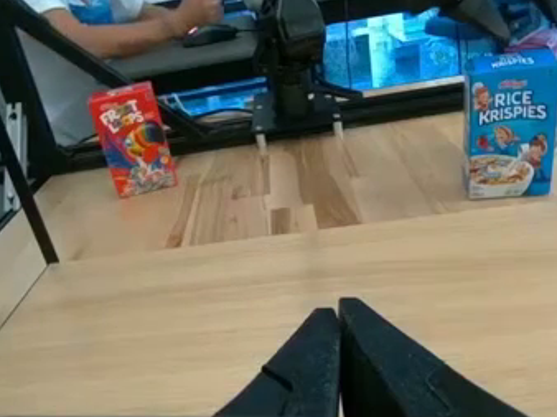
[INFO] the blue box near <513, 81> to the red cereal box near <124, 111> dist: 0.408m
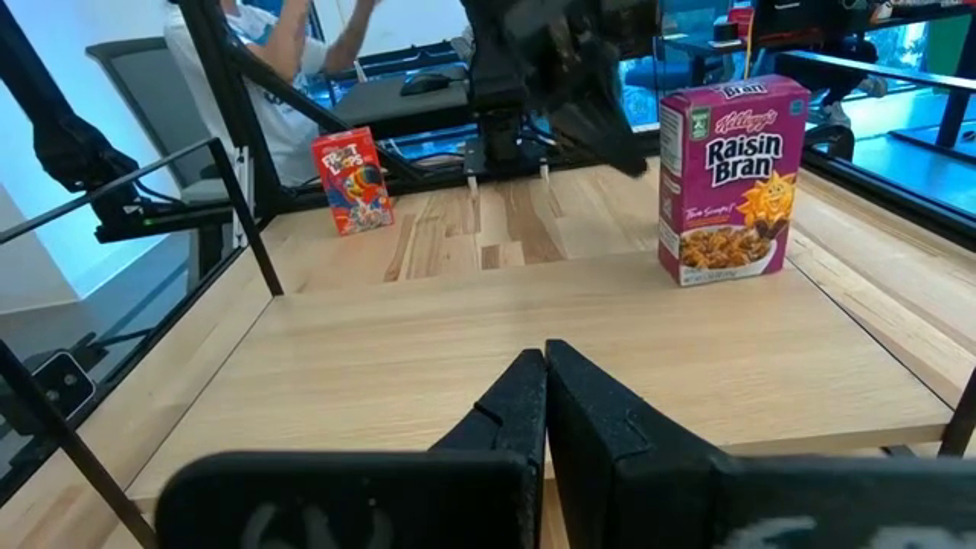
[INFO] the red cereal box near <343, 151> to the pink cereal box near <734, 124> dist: 0.455m
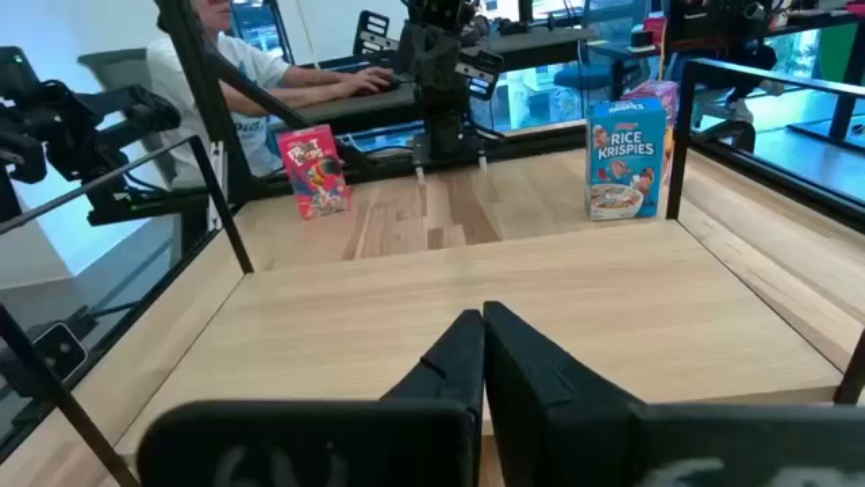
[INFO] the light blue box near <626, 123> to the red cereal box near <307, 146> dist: 0.407m
